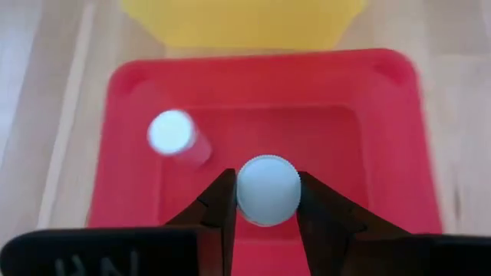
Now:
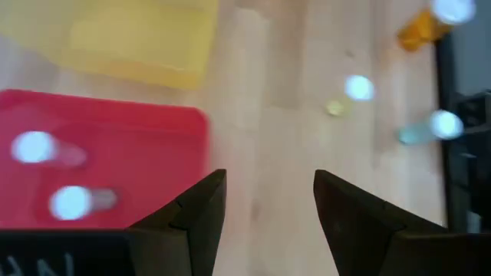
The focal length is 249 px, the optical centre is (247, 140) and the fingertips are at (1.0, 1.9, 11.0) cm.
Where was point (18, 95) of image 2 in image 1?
[142, 68]
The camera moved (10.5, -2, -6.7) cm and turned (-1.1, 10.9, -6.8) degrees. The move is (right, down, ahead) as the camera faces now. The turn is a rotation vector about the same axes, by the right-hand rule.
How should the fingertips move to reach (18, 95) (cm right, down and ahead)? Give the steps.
Same point in image 1: (142, 68)
Lens distortion: small
Without the rotation = (142, 68) rotated by (1.1, -10.9, 6.8) degrees = (91, 39)
Shift in x = 91 - 18 = 73 px
Pixels from centre = 91 - 247 = -156 px
Depth = (focal length · move right - pixels from centre · move ahead) / shift = (249 · 10.5 - (-156) · (-6.7)) / 73 = (2614.5 - 1045.2) / 73 = 1569.3 / 73 = 21.5 cm
Right of the camera ≈ -20.1 cm
Down from the camera ≈ -3.9 cm
Offset = (right, down, depth) - fingertips = (-20.1, -3.9, 21.5) - (1.0, 1.9, 11.0) = (-21.1, -5.8, 10.5) cm
Between the fingers? no
